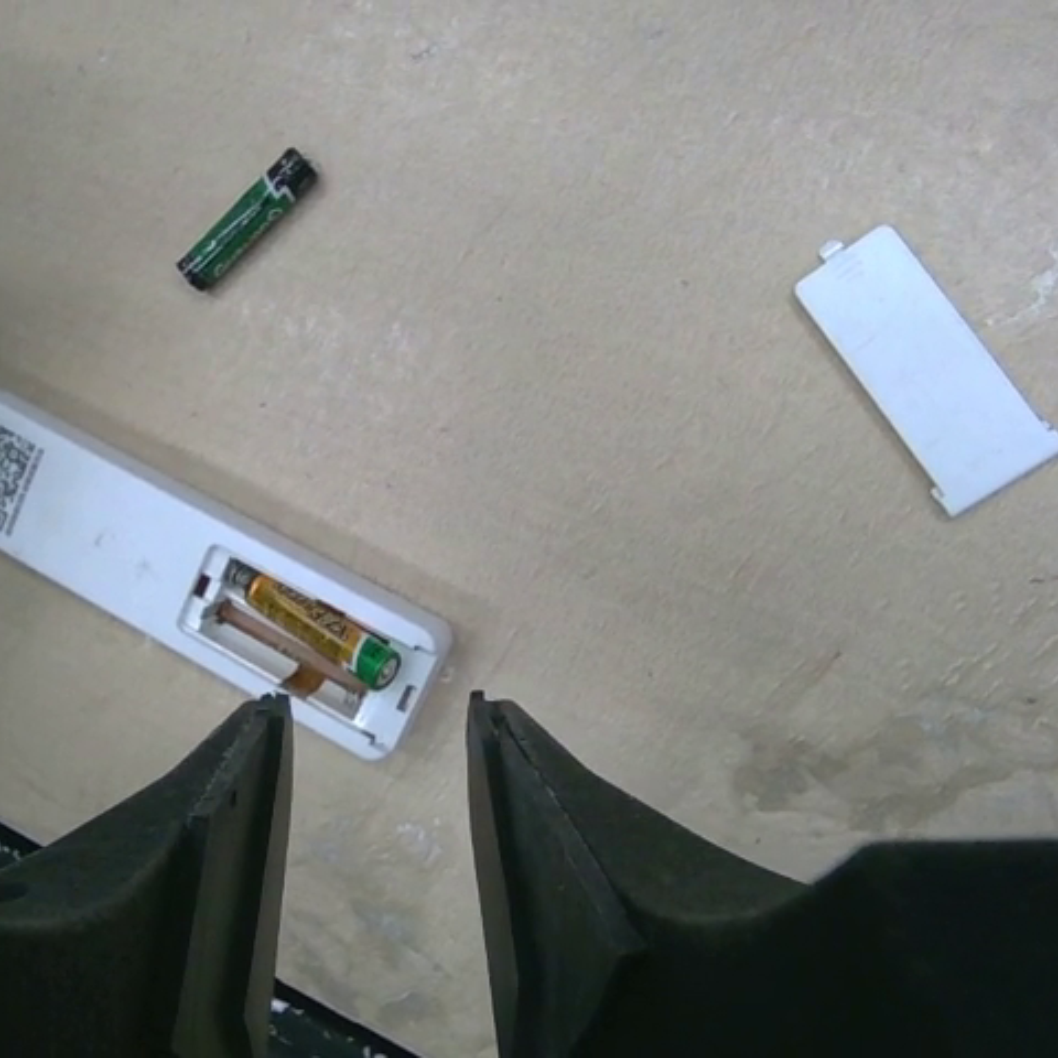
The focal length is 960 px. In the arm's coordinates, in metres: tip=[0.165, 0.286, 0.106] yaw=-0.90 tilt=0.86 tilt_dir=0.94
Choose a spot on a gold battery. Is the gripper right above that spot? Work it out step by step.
Gold battery: at (316, 629)
Going straight down, the gripper lands at: (497, 650)
Gap right in the picture ≈ -0.038 m
Gap up in the picture ≈ 0.006 m
Picture right, in the arm's axes = (cos(yaw), sin(yaw)) = (cos(-0.90), sin(-0.90)) = (0.622, -0.783)
Picture up, in the arm's axes = (-sin(yaw), cos(yaw)) = (0.783, 0.622)
Move = gap right × picture right + gap up × picture up = -0.038 × (0.622, -0.783) + 0.006 × (0.783, 0.622) = (-0.019, 0.033) m
Goal = tip + move = (0.165, 0.286) + (-0.019, 0.033) = (0.146, 0.319) m
Distance to move = √((-0.019)² + 0.033²) = 0.038 m
Lined up (within 0.02 m)? 0.038 ≥ 0.02, so no
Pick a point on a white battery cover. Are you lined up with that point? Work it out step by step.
White battery cover: at (929, 369)
Going straight down, the gripper lands at: (497, 650)
Gap right in the picture ≈ 0.095 m
Gap up in the picture ≈ 0.064 m
Picture right, in the arm's axes = (cos(yaw), sin(yaw)) = (cos(-0.90), sin(-0.90)) = (0.622, -0.783)
Picture up, in the arm's axes = (-sin(yaw), cos(yaw)) = (0.783, 0.622)
Move = gap right × picture right + gap up × picture up = 0.095 × (0.622, -0.783) + 0.064 × (0.783, 0.622) = (0.109, -0.035) m
Goal = tip + move = (0.165, 0.286) + (0.109, -0.035) = (0.274, 0.251) m
Distance to move = √(0.109² + (-0.035)²) = 0.114 m
Lined up (within 0.02 m)? 0.114 ≥ 0.02, so no
